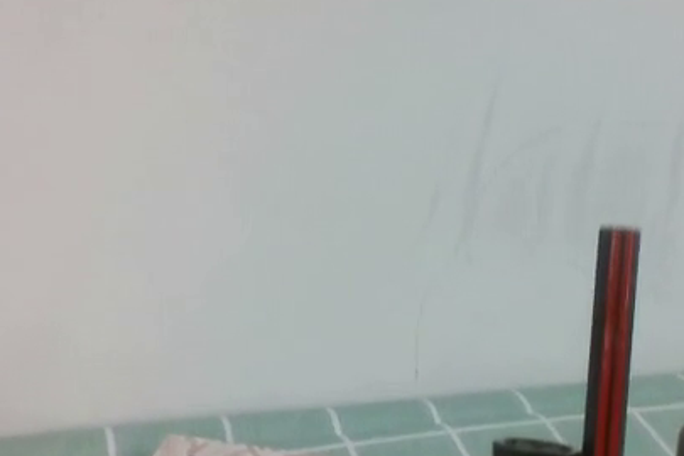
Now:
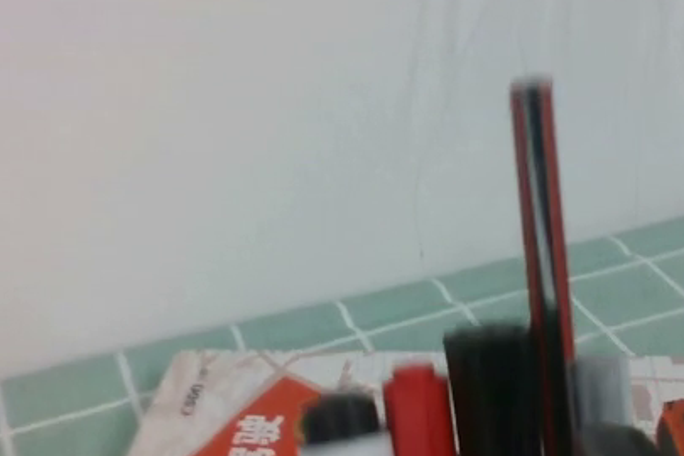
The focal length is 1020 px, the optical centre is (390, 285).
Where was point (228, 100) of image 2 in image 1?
[258, 199]
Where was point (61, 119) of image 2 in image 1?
[96, 193]
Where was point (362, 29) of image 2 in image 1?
[394, 151]
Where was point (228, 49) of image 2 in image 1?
[266, 152]
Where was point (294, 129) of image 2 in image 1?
[315, 235]
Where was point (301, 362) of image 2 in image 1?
out of view
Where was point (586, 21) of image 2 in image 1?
[605, 175]
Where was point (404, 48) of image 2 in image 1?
[431, 174]
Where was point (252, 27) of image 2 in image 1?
[292, 135]
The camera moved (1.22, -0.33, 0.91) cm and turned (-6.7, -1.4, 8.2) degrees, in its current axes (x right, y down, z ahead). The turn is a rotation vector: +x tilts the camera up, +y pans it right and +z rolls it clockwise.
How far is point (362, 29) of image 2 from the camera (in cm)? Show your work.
Match in image 1: (394, 151)
Lens distortion: small
Without the rotation = (394, 151) rotated by (6.7, 1.4, -8.2) degrees = (391, 27)
Parallax in x = 391 - 362 = 29 px
Pixels from centre = 391 - 390 = 1 px
Depth = (focal length * move right - pixels from centre * move ahead) / parallax = (1020 * 1.22 - 1 * 0.91) / 29 = (1244.4 - 0.91) / 29 = 1243.49 / 29 = 42.9 cm
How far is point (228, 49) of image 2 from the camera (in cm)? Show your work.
Match in image 1: (266, 152)
Lens distortion: small
Without the rotation = (266, 152) rotated by (6.7, 1.4, -8.2) degrees = (262, 47)
Parallax in x = 262 - 228 = 34 px
Pixels from centre = 262 - 390 = -128 px
Depth = (focal length * move right - pixels from centre * move ahead) / parallax = (1020 * 1.22 - (-128) * 0.91) / 34 = (1244.4 - (-116.48)) / 34 = 1360.88 / 34 = 40.0 cm
